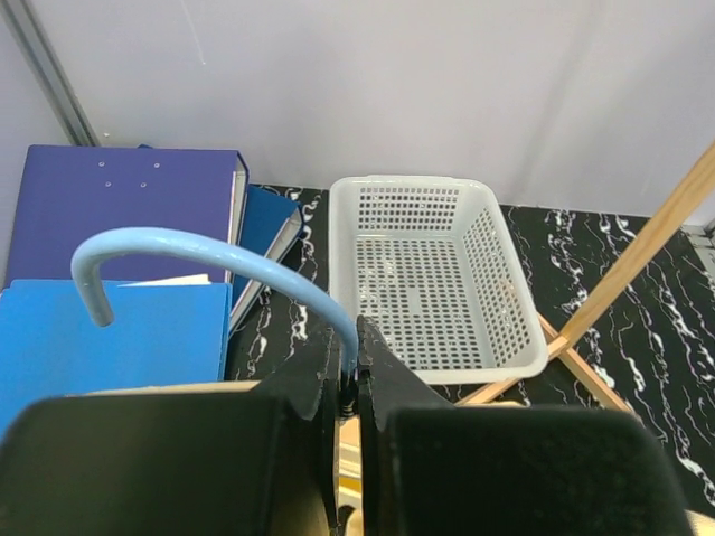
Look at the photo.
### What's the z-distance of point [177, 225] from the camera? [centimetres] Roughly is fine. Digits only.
63

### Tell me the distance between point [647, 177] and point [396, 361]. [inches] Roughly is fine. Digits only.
34

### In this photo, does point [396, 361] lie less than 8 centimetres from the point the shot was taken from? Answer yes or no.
no

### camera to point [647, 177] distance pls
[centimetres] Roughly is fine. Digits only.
78

